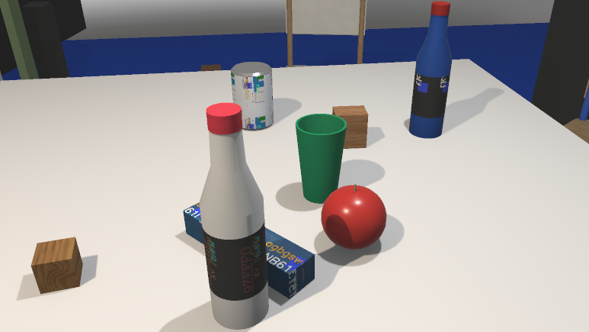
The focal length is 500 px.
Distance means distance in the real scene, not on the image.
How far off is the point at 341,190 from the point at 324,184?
3.47 inches

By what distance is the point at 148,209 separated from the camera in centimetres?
71.2

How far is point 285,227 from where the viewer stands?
669 millimetres

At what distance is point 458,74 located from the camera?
3.914 feet

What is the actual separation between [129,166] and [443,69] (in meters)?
0.541

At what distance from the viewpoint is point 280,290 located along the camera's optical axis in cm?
55.9

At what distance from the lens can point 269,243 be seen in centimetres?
58.2

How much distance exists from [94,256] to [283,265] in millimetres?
244

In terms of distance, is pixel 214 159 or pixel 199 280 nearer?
pixel 214 159

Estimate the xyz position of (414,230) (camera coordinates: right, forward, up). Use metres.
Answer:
(0.159, 0.659, -0.085)

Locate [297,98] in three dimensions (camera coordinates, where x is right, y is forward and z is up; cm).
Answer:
(0.7, 106.6, 14.2)

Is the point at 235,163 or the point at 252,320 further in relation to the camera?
the point at 252,320

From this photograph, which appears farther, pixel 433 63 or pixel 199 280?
pixel 433 63

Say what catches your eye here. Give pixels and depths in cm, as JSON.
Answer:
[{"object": "can", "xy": [254, 94], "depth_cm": 89.3}, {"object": "bottle", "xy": [233, 225], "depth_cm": 45.5}, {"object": "cube", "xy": [57, 265], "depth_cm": 55.8}]

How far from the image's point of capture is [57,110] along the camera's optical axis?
3.359 feet

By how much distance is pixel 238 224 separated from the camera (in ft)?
1.496

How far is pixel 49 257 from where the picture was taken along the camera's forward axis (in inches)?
22.11

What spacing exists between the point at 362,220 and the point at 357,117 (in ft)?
0.957
